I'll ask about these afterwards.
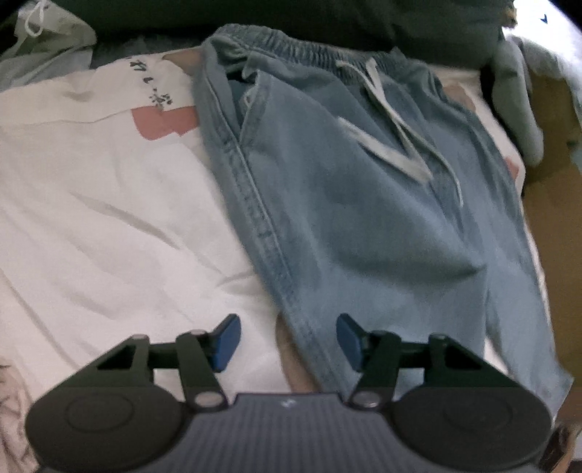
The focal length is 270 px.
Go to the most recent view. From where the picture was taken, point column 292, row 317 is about 170 millimeters away.
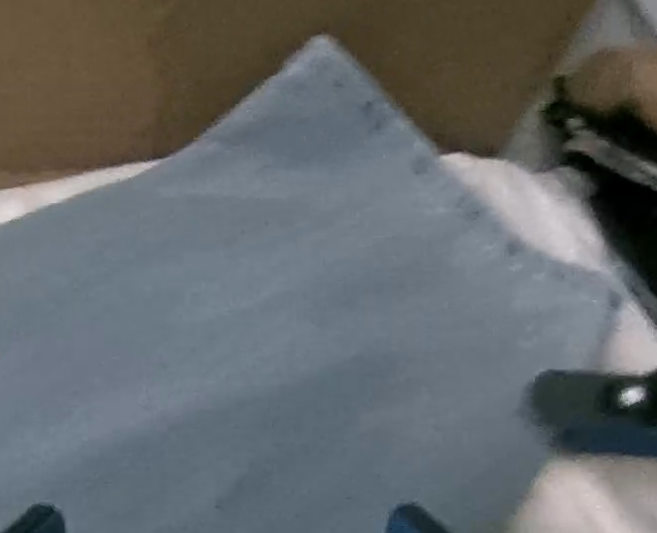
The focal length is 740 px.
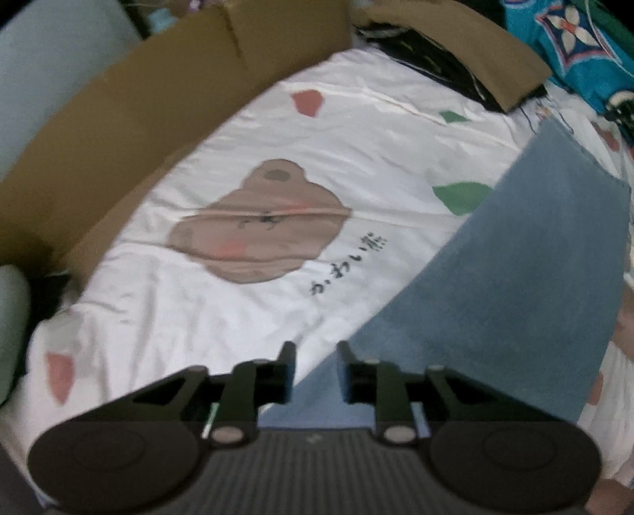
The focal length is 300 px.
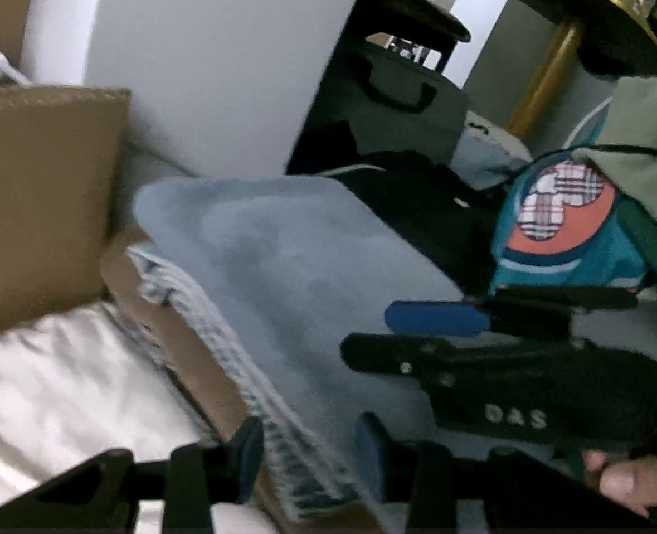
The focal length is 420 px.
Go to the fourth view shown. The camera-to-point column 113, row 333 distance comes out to 277 millimeters.
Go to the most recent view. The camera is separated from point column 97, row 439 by 223 millimeters.
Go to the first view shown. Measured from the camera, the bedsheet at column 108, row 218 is 147 millimeters away.
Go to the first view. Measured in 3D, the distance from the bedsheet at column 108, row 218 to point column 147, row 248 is 34 millimeters.
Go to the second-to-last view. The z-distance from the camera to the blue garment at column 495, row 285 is 241 millimeters.
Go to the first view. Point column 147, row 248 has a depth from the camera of 155 millimeters.
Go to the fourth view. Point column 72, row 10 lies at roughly 216 millimeters from the camera.
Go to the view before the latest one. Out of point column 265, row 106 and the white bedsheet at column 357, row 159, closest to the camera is the white bedsheet at column 357, row 159.
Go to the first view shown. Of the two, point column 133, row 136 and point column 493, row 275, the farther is point column 493, row 275.
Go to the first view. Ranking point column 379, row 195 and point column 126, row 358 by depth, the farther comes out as point column 379, row 195.
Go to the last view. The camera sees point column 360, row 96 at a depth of 625 millimeters.
